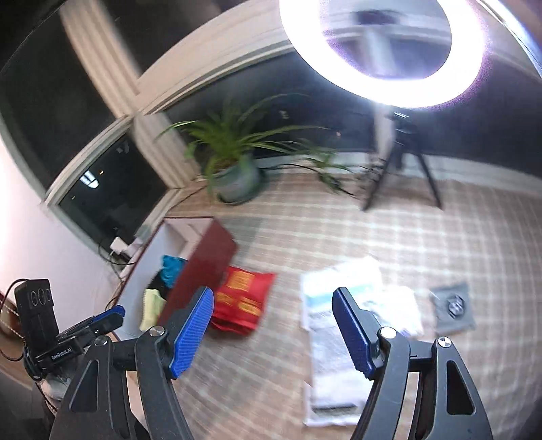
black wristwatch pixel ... not visible
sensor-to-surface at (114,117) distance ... 0.488 meters
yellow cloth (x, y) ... (151,310)
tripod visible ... yep
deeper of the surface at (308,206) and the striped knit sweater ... striped knit sweater not found
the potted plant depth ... 0.490 meters
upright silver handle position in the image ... upright silver handle not visible
